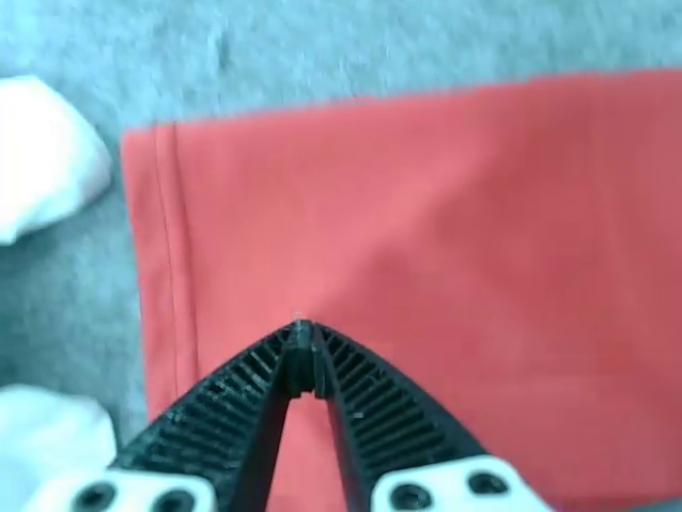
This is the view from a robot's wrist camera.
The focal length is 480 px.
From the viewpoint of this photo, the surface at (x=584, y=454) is 6.5 in away.
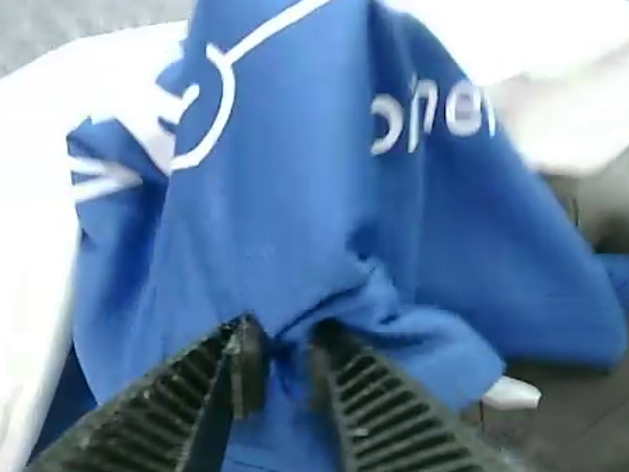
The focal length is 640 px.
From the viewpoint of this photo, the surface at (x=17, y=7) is 9.7 in away.
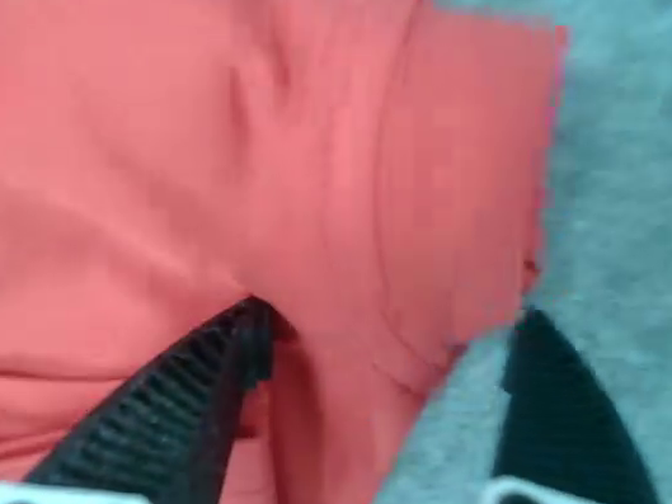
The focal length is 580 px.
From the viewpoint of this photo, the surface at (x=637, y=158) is 4.1 in away.
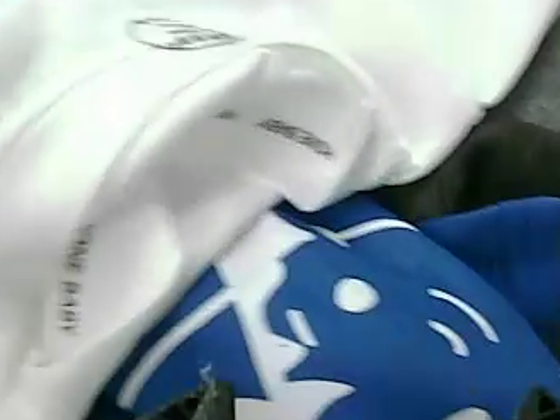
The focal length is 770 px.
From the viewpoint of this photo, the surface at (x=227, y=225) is 7.6 in away.
